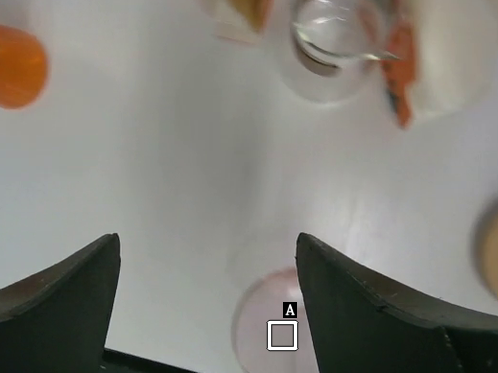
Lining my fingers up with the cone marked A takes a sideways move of eight centimetres to the right.
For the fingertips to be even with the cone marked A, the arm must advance five centimetres.
